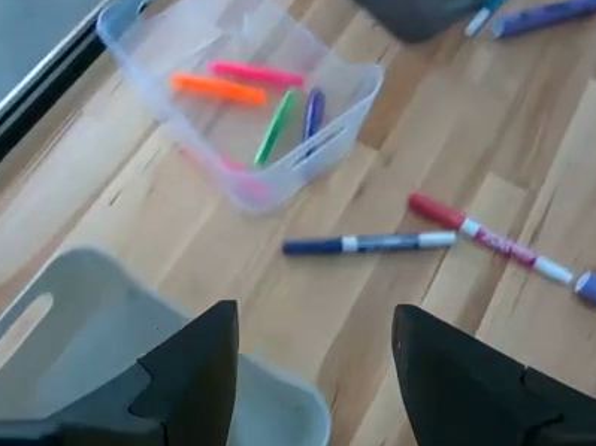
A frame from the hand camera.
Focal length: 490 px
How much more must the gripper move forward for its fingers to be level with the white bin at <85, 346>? Close to 205 millimetres.
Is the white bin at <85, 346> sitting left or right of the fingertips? I'm going with left.
